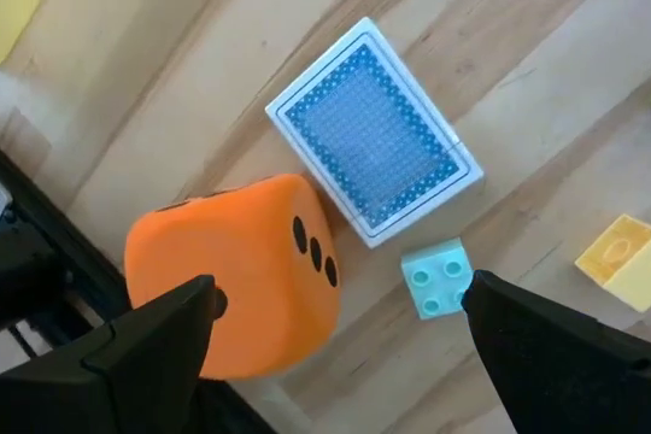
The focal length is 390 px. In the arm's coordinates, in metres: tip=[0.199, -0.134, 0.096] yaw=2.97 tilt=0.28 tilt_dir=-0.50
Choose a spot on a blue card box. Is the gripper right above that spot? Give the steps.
Blue card box: at (375, 127)
Where the gripper would land: (372, 211)
Error right in the image ≈ 0.000 m
Error up in the image ≈ 0.042 m
Image right, in the arm's axes = (cos(yaw), sin(yaw)) = (cos(2.97), sin(2.97)) = (-0.985, 0.171)
Image up, in the arm's axes = (-sin(yaw), cos(yaw)) = (-0.171, -0.985)
Move = error right · image right + error up · image up = 0.000 · (-0.985, 0.171) + 0.042 · (-0.171, -0.985) = (-0.007, -0.041) m
Goal = tip + move = (0.199, -0.134) + (-0.007, -0.041) = (0.192, -0.175) m
Length of the move = √((-0.007)² + (-0.041)²) = 0.042 m
Lined up (within 0.02 m)? 0.042 ≥ 0.02, so no
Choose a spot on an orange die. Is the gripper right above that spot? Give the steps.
Orange die: at (234, 271)
Where the gripper would land: (372, 211)
Error right in the image ≈ -0.048 m
Error up in the image ≈ -0.013 m
Image right, in the arm's axes = (cos(yaw), sin(yaw)) = (cos(2.97), sin(2.97)) = (-0.985, 0.171)
Image up, in the arm's axes = (-sin(yaw), cos(yaw)) = (-0.171, -0.985)
Move = error right · image right + error up · image up = -0.048 · (-0.985, 0.171) + (-0.013) · (-0.171, -0.985) = (0.050, 0.005) m
Goal = tip + move = (0.199, -0.134) + (0.050, 0.005) = (0.249, -0.129) m
Length of the move = √(0.050² + 0.005²) = 0.050 m
Lined up (within 0.02 m)? 0.050 ≥ 0.02, so no
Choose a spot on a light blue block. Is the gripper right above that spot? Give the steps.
Light blue block: at (438, 279)
Where the gripper would land: (372, 211)
Error right in the image ≈ 0.034 m
Error up in the image ≈ -0.032 m
Image right, in the arm's axes = (cos(yaw), sin(yaw)) = (cos(2.97), sin(2.97)) = (-0.985, 0.171)
Image up, in the arm's axes = (-sin(yaw), cos(yaw)) = (-0.171, -0.985)
Move = error right · image right + error up · image up = 0.034 · (-0.985, 0.171) + (-0.032) · (-0.171, -0.985) = (-0.028, 0.037) m
Goal = tip + move = (0.199, -0.134) + (-0.028, 0.037) = (0.171, -0.097) m
Length of the move = √((-0.028)² + 0.037²) = 0.046 m
Lined up (within 0.02 m)? 0.046 ≥ 0.02, so no
